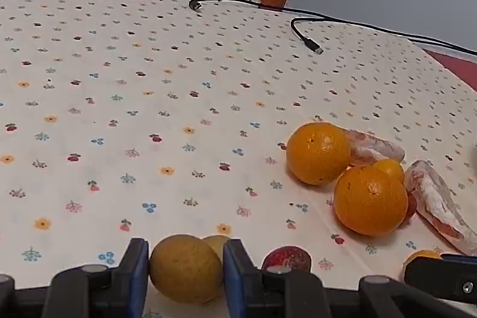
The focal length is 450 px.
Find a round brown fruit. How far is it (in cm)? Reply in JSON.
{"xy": [184, 264], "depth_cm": 14.7}
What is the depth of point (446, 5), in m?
1.072
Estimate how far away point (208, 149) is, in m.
0.279
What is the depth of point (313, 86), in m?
0.407
